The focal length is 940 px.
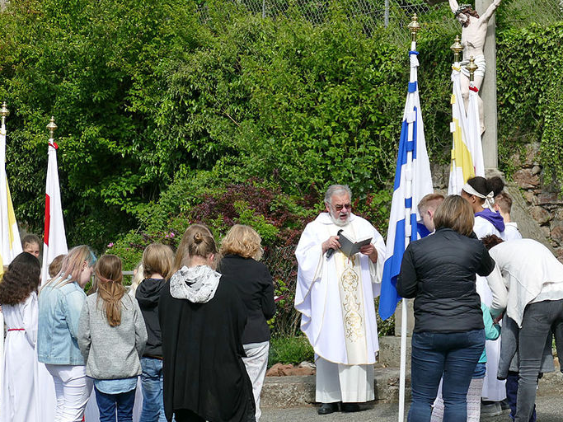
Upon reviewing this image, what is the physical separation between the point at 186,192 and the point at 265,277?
7.23 meters

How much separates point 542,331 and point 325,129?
21.6 feet

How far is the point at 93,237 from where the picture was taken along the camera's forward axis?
16.9 metres

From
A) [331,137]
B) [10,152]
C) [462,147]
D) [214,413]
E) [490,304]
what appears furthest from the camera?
[10,152]

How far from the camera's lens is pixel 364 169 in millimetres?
12888

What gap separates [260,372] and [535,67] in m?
6.84

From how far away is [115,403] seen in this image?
6469mm

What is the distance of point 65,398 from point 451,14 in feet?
29.0

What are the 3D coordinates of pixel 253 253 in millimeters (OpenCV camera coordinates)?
(-201, 305, 6773)

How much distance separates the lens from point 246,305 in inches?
265

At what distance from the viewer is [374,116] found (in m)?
13.1

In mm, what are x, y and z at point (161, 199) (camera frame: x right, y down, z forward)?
(-1803, -179, 14122)

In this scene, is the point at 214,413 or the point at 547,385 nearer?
the point at 214,413

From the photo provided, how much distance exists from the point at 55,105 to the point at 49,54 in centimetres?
91

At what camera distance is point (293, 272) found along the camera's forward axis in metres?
11.6

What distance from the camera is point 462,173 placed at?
970cm

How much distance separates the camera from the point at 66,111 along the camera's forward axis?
16.3 meters

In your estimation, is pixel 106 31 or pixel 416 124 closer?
pixel 416 124

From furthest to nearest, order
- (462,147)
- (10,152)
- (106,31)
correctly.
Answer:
(10,152)
(106,31)
(462,147)

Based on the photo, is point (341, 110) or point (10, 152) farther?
point (10, 152)

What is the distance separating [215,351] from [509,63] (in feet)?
24.6

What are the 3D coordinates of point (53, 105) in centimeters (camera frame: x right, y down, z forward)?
(-410, -189, 1692)

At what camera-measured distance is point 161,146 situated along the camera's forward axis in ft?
50.4
